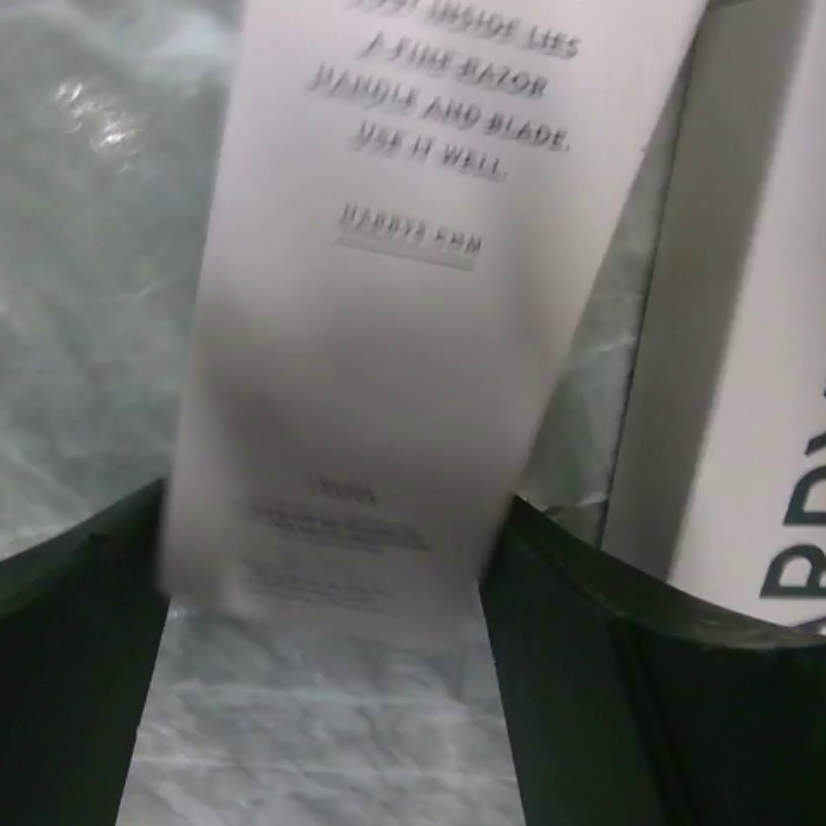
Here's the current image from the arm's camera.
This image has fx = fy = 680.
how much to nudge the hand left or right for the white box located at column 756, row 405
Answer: It's 70 mm right.
